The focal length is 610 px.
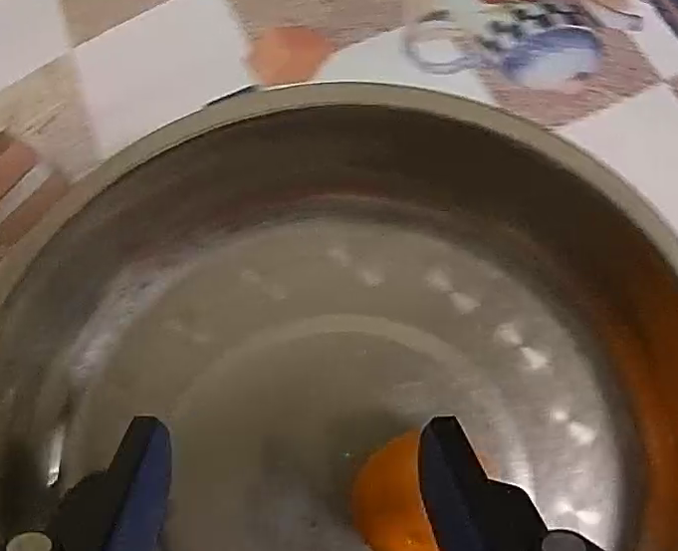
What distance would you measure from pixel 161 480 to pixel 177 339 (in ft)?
0.286

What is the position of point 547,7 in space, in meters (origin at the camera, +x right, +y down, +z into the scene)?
(0.082, -0.103, 0.212)

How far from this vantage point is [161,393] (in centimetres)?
18.5

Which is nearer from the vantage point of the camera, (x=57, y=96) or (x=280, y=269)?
(x=280, y=269)

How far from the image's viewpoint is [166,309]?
0.191m

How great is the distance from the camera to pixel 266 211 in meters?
0.191

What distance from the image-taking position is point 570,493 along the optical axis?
0.165 metres

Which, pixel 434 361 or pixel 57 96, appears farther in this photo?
pixel 57 96

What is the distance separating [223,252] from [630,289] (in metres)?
0.125

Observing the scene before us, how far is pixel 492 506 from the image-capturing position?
89 mm

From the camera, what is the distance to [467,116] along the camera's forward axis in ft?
0.547

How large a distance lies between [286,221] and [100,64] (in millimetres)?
111

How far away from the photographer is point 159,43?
0.736ft

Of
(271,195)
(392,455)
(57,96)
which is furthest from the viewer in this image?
(57,96)

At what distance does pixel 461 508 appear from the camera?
9.1cm

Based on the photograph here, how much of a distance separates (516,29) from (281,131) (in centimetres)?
10.3

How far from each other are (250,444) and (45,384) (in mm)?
69

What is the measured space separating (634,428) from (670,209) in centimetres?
7.5

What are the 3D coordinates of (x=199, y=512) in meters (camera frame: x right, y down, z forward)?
(-0.042, 0.073, 0.175)

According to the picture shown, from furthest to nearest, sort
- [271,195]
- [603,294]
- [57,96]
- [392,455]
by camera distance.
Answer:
[57,96], [271,195], [603,294], [392,455]

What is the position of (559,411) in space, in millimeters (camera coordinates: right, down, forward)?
(66, 40, 172)

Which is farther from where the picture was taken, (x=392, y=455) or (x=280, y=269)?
(x=280, y=269)

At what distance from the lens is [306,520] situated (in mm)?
172
